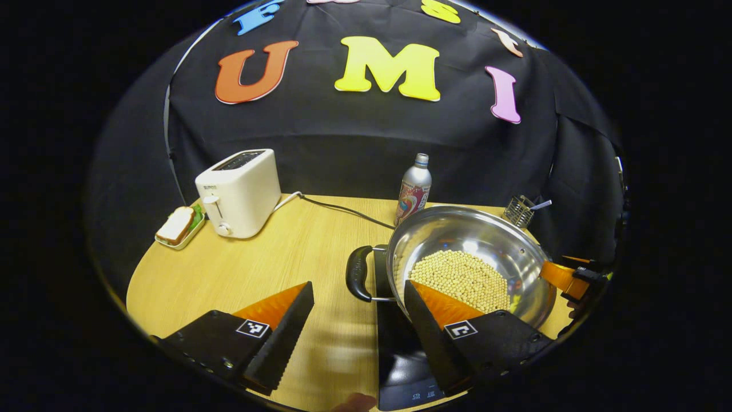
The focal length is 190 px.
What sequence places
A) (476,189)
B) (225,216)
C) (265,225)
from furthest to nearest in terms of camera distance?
(476,189) → (265,225) → (225,216)

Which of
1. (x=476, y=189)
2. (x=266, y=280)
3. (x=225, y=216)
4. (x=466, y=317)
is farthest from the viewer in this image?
(x=476, y=189)

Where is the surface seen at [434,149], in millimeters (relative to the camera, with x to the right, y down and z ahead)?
(240, -237, 562)

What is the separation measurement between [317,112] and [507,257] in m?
0.635

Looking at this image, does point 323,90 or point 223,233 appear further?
point 323,90

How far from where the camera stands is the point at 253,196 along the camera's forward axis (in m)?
0.319

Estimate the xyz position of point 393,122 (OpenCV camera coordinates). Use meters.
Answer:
(0.091, -0.314, 0.511)

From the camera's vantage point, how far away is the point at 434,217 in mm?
271

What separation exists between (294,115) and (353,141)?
215 millimetres

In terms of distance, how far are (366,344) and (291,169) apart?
1.904 feet

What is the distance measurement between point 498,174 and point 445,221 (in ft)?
1.762

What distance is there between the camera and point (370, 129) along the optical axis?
520mm

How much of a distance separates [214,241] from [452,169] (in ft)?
2.510

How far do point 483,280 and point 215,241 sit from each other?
519mm

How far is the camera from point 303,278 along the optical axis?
262mm

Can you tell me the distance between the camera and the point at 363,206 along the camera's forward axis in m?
0.463

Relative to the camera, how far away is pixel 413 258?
0.257 m

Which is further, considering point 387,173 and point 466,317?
point 387,173

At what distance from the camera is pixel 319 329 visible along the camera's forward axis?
0.188 meters

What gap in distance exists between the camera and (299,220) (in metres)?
0.397

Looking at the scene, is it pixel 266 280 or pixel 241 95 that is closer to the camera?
pixel 266 280

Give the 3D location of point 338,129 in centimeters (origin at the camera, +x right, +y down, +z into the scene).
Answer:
(-8.2, -28.4, 51.1)

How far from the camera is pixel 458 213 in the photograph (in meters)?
0.275
